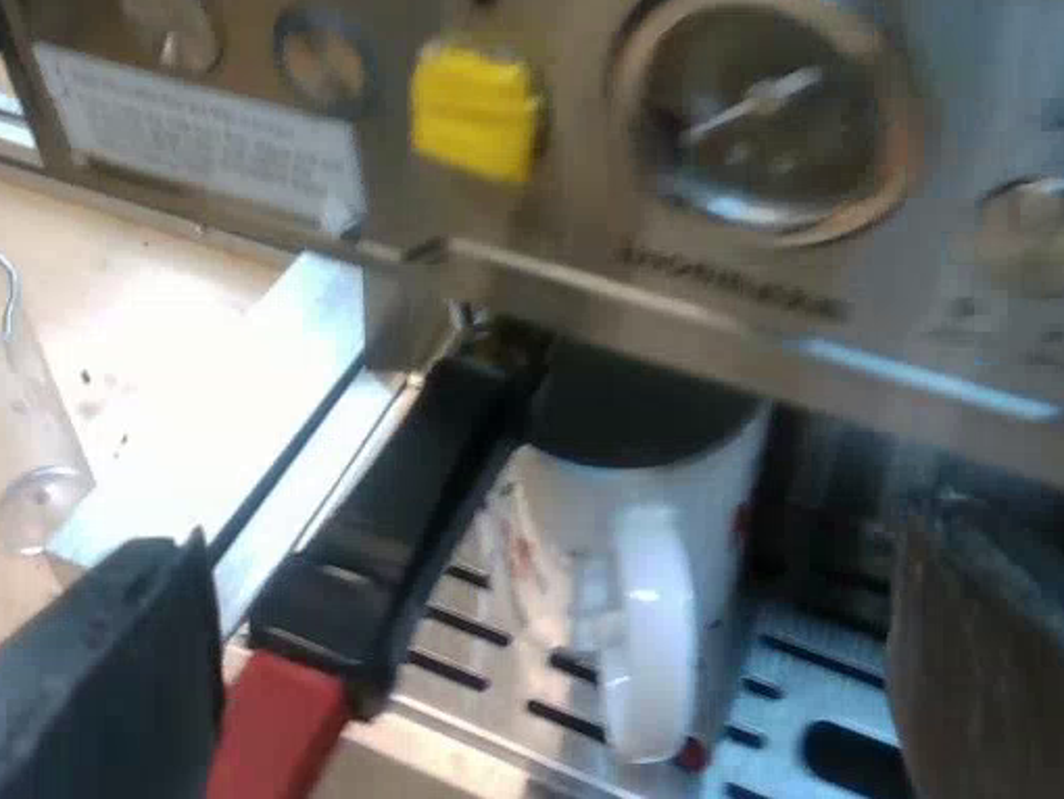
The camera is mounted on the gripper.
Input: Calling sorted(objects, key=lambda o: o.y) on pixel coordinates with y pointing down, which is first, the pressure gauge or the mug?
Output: The pressure gauge.
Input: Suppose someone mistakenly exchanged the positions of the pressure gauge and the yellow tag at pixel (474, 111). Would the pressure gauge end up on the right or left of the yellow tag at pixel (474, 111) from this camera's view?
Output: Left.
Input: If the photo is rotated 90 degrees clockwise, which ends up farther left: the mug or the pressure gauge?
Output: The mug.
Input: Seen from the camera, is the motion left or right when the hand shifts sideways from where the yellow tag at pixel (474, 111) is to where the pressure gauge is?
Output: Right.
